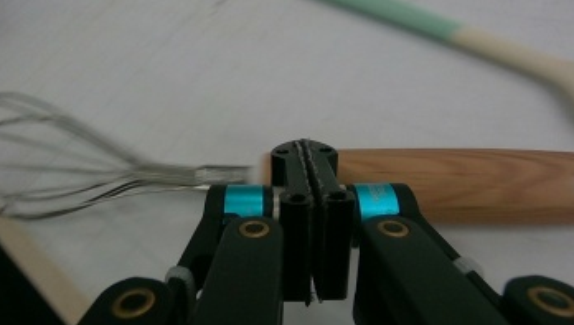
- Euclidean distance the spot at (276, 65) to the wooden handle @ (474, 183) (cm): 10.4
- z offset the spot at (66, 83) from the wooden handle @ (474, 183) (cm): 9.8
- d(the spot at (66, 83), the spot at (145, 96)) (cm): 6.4
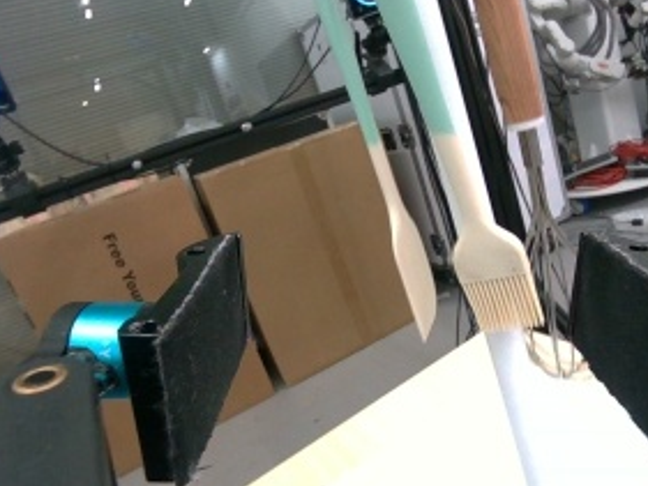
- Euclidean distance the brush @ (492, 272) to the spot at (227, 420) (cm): 193.4
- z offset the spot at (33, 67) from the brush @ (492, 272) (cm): 221.8
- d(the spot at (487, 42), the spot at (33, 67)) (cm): 273.5
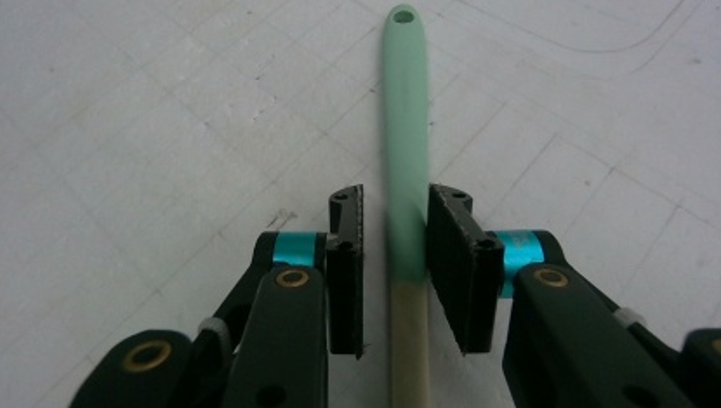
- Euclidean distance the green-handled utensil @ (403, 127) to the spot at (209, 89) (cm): 7.4
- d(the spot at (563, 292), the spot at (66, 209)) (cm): 14.4
